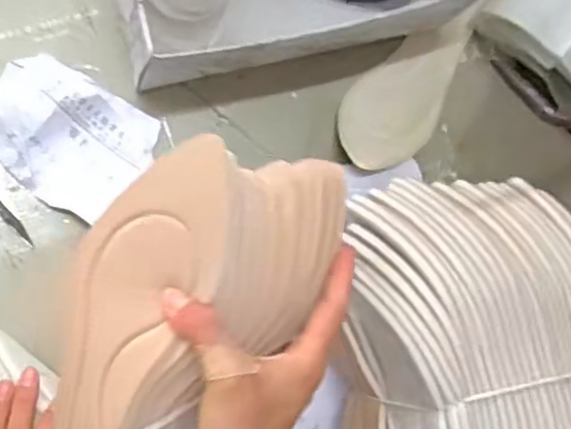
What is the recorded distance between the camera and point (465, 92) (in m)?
0.675

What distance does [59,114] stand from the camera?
1.704 feet

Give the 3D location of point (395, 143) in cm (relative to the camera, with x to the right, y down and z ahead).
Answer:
(8.6, -5.7, 59.4)

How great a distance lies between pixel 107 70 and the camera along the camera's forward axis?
547 mm

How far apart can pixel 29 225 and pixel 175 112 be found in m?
0.155

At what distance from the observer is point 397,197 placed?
1.675 ft

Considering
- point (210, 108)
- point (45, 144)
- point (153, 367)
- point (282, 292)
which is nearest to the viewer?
point (153, 367)

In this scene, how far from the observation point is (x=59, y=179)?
1.728 ft

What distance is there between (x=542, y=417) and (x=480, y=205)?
152mm

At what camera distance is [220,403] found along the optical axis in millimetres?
328

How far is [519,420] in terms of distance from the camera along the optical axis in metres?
0.480

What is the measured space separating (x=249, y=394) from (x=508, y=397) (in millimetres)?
222

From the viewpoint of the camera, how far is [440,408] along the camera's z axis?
0.463 meters

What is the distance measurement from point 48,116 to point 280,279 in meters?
0.256

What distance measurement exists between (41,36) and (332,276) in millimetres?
316

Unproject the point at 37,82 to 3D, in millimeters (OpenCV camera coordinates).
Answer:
(-198, -107, 517)

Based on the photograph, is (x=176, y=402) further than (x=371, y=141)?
No

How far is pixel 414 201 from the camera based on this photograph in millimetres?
507

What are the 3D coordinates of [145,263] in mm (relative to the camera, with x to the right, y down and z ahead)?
(-74, 25, 343)

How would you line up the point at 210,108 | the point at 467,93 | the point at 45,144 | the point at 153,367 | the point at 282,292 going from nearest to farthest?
the point at 153,367
the point at 282,292
the point at 45,144
the point at 210,108
the point at 467,93

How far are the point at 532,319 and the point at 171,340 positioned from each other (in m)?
0.265

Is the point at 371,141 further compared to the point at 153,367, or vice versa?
the point at 371,141
